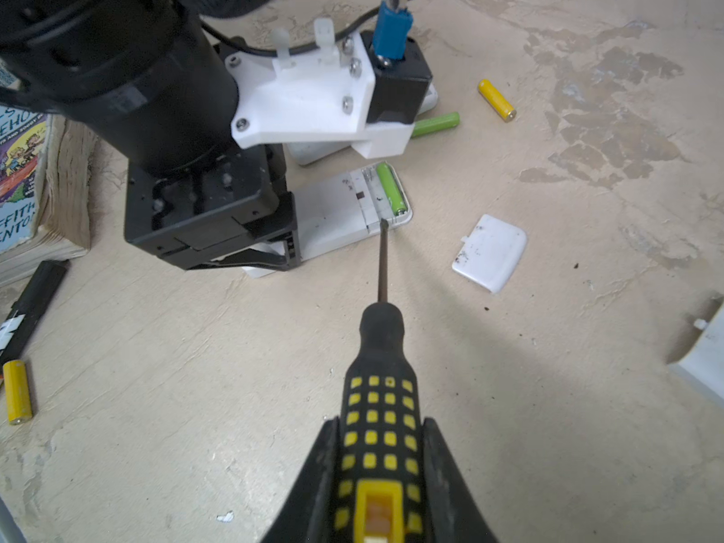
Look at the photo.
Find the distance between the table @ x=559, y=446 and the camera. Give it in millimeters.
Somewhere near 164mm.
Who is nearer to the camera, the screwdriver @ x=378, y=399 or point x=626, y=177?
the screwdriver @ x=378, y=399
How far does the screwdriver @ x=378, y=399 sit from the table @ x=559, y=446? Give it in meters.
Best guess: 0.147m.
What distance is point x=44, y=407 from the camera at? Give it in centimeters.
22.6cm or so.
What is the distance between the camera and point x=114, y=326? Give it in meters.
Roughly 0.240m from the viewpoint.
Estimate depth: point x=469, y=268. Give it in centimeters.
Close to 20.3cm.
